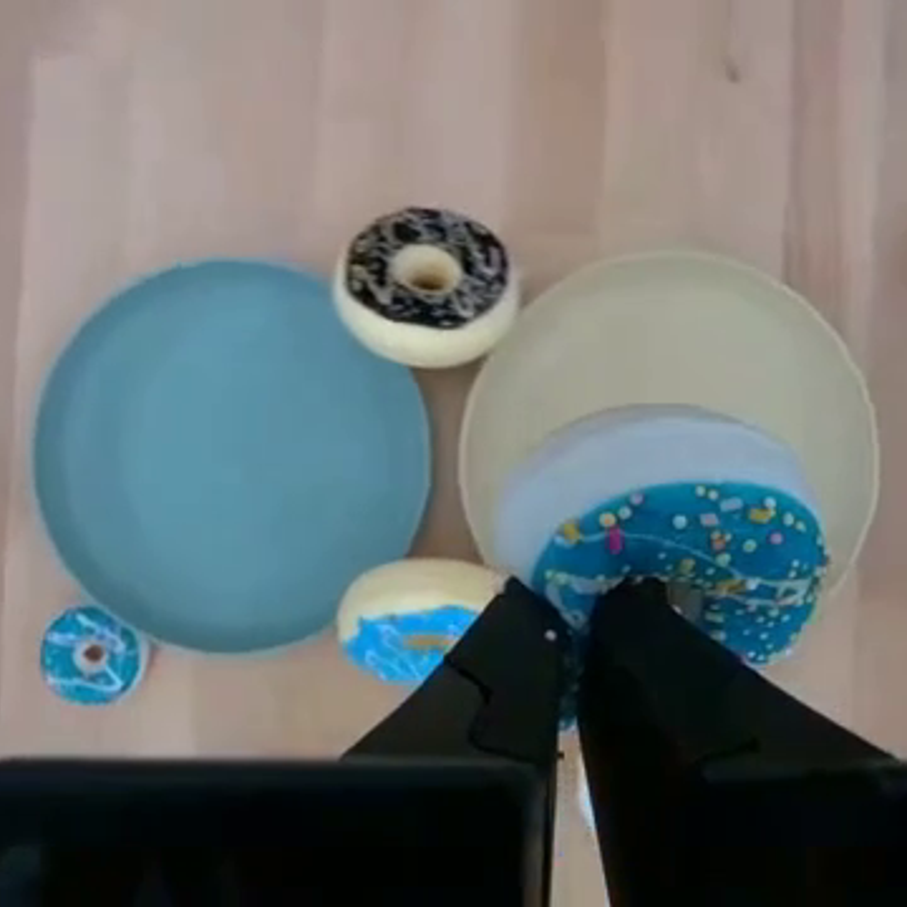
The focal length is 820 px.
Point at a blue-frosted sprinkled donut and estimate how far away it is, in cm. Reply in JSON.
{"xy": [94, 651], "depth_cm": 38.0}
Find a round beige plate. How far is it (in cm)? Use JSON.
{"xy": [671, 326], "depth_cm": 39.8}
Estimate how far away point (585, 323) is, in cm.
39.4
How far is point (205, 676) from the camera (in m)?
0.396
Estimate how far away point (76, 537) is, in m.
0.385
